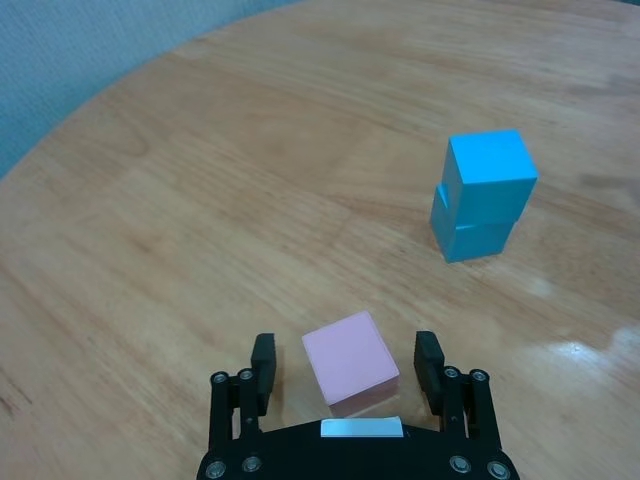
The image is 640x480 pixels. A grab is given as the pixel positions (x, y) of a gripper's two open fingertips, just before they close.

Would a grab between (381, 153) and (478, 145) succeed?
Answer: No

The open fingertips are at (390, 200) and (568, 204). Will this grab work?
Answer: Yes

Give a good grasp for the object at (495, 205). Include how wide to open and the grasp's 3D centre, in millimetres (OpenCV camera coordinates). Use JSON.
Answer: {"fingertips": [[420, 207], [533, 195]], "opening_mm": 54, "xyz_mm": [79, -21, 192]}

